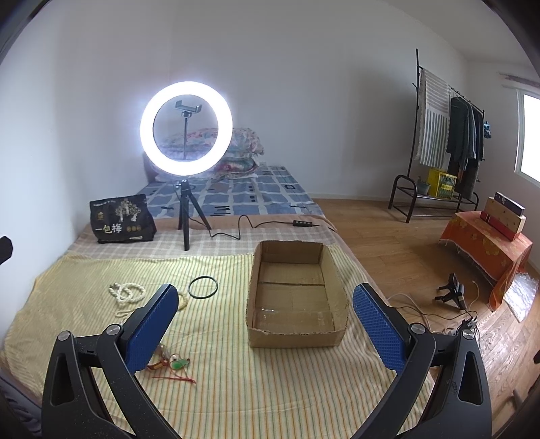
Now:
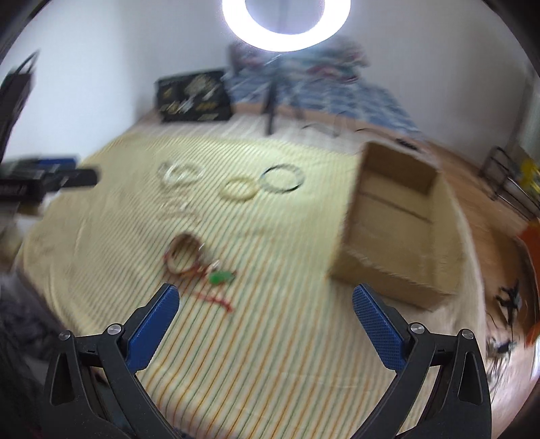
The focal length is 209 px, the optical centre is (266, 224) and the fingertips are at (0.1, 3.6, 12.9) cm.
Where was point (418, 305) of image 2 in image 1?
[325, 345]
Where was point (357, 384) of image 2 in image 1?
[296, 405]
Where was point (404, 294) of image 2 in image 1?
[310, 342]
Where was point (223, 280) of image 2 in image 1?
[182, 365]
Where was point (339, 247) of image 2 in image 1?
[249, 328]
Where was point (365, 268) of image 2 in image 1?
[272, 336]
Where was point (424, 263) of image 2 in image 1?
[321, 316]
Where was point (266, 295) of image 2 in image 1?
[213, 368]
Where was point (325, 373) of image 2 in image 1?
[270, 404]
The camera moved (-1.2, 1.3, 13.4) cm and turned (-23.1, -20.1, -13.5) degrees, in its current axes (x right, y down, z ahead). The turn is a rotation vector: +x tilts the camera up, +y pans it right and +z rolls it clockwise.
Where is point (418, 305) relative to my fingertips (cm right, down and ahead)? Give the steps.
In image 1: (325, 345)
Lens distortion: too large to triangulate
Depth ≈ 18.7 cm
Right of the camera ≈ 18.4 cm
Down from the camera ≈ 9.8 cm
From the fingertips = (right, down, depth) - fingertips = (18.4, 9.8, 18.7) - (0.1, 3.6, 12.9) = (18.3, 6.2, 5.8) cm
Between the fingers? no
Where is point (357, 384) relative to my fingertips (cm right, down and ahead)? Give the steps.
In image 1: (296, 405)
Lens distortion: too large to triangulate
Depth ≈ 15.1 cm
Right of the camera ≈ 9.4 cm
Down from the camera ≈ 16.5 cm
From the fingertips = (right, down, depth) - fingertips = (9.4, 16.5, 15.1) - (0.1, 3.6, 12.9) = (9.3, 12.9, 2.2) cm
Between the fingers? no
